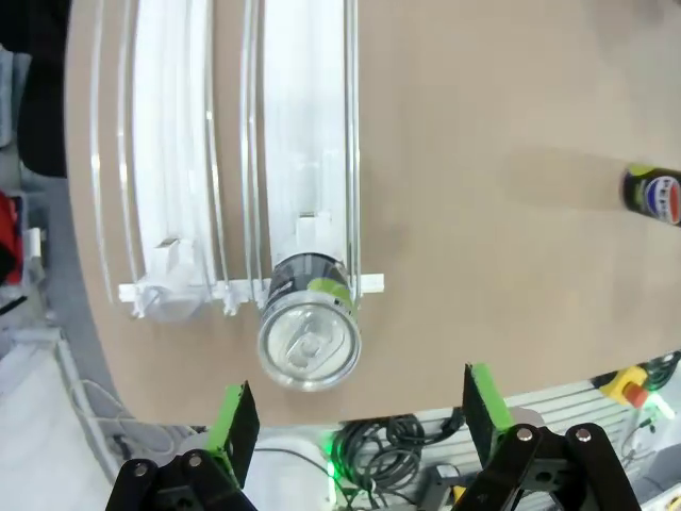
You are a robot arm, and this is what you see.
Query: Two claims: the black can near (651, 188) is to the left of the dark can near (309, 340), or the black can near (651, 188) is to the right of the dark can near (309, 340), from the camera's view. Which direction appears in the false claim: right or left?
Result: Left
Query: Looking at a see-through print of this image from behind, is the black can near (651, 188) to the right or left of the dark can near (309, 340)?
Result: Left
Query: Pulled directly away from the camera, would the black can near (651, 188) lead the way ahead of the dark can near (309, 340)?
Result: Yes
Query: If the two were slid sideways, each keeping its distance from the camera, until they overlapped in the picture, which of the dark can near (309, 340) or the black can near (651, 188) would be on top?
Result: The dark can
Query: To crop the dark can near (309, 340) out of the photo while keeping the black can near (651, 188), which edge should you trim from: bottom or top?
Result: Bottom
